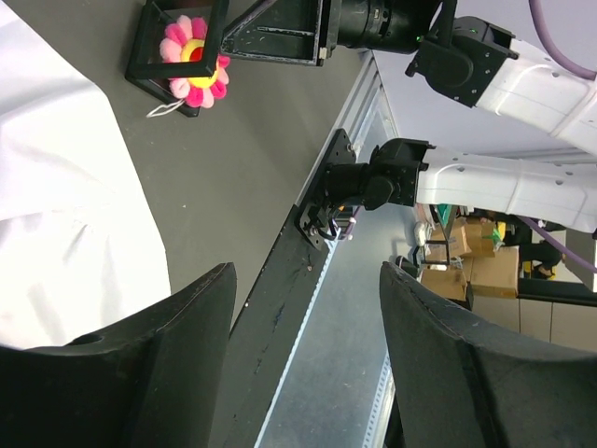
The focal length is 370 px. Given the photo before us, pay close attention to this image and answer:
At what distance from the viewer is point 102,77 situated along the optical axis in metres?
0.271

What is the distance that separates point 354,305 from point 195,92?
0.462 metres

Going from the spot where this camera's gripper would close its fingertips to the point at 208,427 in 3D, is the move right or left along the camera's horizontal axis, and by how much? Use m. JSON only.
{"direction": "left", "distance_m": 0.030}

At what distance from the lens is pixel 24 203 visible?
0.192 meters

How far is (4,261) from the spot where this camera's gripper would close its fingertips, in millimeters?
189

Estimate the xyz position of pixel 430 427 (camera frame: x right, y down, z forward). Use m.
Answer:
(0.030, 0.048, 0.086)

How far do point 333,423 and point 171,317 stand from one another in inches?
23.32

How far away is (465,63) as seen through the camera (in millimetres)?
321

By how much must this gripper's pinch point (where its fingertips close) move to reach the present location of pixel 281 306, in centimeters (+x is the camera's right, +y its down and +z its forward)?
(-2.9, 8.6, 31.8)

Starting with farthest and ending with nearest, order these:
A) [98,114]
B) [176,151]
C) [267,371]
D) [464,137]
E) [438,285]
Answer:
[438,285], [464,137], [267,371], [176,151], [98,114]

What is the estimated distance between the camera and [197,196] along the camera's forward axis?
353mm

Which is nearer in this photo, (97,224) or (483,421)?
(483,421)

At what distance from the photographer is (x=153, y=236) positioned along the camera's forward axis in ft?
0.997

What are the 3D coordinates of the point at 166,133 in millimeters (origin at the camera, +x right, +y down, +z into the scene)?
(-121, -80, 320)

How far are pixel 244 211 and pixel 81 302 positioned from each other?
192 millimetres

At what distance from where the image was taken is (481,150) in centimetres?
77.9

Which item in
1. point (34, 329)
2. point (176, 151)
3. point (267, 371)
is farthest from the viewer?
point (267, 371)

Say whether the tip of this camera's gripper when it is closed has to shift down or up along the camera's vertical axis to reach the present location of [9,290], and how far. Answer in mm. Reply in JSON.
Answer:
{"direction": "down", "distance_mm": 21}

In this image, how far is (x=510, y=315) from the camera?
12.903ft

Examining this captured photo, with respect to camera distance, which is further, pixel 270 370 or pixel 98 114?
pixel 270 370

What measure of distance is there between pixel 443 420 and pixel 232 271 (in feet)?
0.313

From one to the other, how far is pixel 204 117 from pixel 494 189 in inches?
13.15

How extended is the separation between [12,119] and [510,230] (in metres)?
4.832

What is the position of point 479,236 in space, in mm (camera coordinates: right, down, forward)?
(1930, 131, 3963)

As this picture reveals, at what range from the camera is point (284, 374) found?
18.72 inches

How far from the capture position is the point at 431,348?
0.280ft

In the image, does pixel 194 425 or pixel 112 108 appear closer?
pixel 194 425
